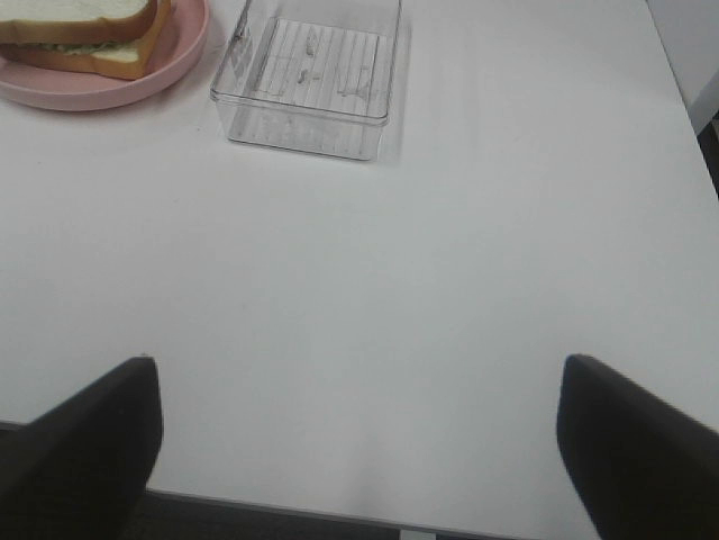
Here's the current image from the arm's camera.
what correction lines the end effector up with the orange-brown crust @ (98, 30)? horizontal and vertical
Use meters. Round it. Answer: 0.20 m left, 0.07 m up
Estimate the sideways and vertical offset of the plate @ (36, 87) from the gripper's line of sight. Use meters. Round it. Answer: 0.25 m left, 0.03 m up
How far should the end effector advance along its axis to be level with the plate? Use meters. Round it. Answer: about 0.37 m
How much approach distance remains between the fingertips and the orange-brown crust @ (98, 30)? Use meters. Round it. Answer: about 0.38 m
